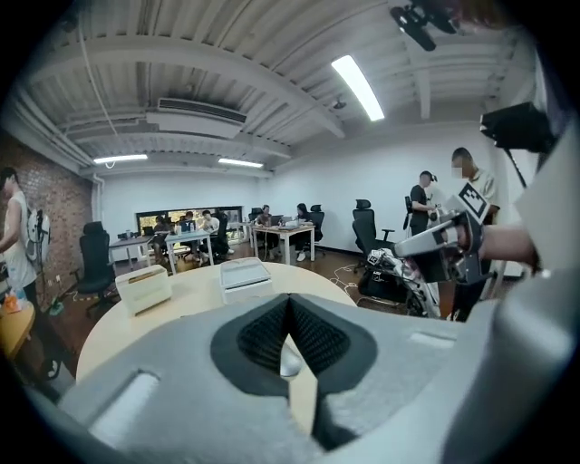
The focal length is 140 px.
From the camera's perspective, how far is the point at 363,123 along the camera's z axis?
227.1 cm

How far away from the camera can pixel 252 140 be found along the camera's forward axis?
9.661ft

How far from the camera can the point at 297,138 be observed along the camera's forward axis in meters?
3.302

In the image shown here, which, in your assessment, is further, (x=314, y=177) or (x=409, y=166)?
(x=314, y=177)

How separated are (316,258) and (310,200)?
5.174 feet

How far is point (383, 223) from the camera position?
2.411 meters

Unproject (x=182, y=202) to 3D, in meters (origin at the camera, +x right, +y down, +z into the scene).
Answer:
(-3.199, -0.785, 3.477)

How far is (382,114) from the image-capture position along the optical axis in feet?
4.410

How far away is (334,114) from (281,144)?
1738 mm

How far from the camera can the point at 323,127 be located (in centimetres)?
273.5

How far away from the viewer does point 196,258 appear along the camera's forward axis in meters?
3.092

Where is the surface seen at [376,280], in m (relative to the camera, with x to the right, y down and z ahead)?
(0.764, 0.455, 1.042)

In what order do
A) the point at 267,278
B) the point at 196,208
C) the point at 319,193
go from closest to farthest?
the point at 267,278
the point at 319,193
the point at 196,208

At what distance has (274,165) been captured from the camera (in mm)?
4404

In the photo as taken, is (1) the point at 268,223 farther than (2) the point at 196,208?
No

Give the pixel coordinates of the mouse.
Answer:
[288, 360]

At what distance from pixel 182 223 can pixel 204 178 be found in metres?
2.046

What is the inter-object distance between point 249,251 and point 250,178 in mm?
2849
